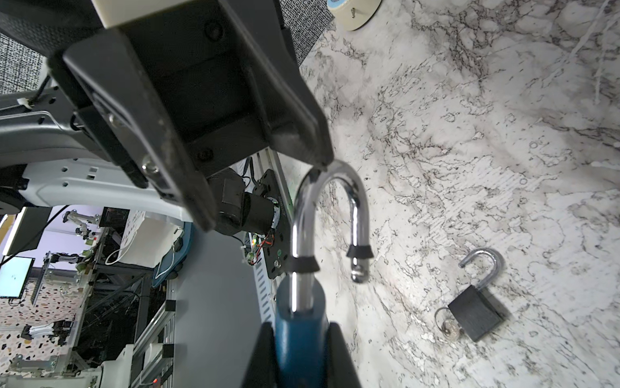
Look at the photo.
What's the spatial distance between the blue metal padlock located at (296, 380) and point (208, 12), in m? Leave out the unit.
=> 0.125
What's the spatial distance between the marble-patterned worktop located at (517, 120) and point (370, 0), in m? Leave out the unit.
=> 0.298
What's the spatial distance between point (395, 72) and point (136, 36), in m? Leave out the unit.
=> 0.345
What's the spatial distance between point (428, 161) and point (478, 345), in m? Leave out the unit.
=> 0.168
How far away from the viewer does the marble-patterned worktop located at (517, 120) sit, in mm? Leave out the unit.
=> 247
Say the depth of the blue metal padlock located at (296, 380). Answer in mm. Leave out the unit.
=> 69
